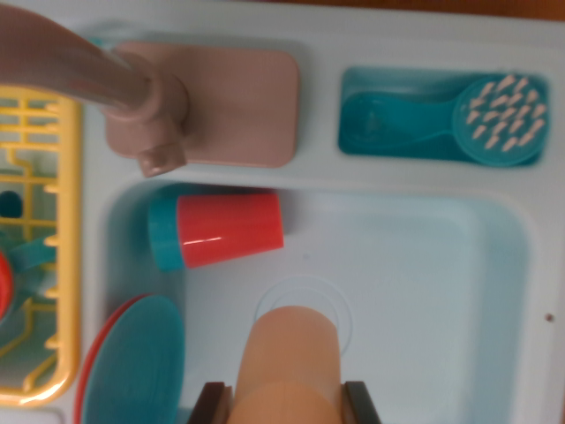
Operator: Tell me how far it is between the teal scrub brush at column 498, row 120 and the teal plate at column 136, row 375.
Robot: approx. 8.4 inches
